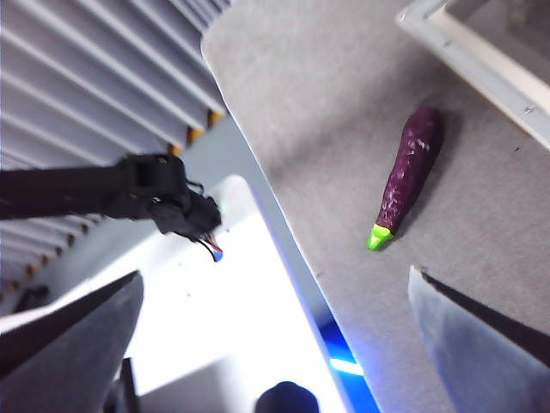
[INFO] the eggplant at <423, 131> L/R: right
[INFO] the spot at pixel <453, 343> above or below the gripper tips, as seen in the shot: below
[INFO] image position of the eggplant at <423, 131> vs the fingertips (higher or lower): higher
